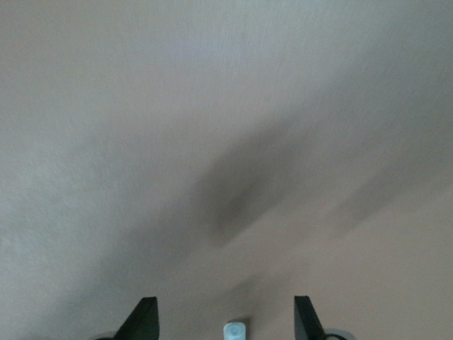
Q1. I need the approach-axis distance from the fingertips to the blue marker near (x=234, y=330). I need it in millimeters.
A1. 57 mm

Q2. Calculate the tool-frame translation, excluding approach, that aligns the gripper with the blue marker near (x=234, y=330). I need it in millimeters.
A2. right 3 mm; down 46 mm

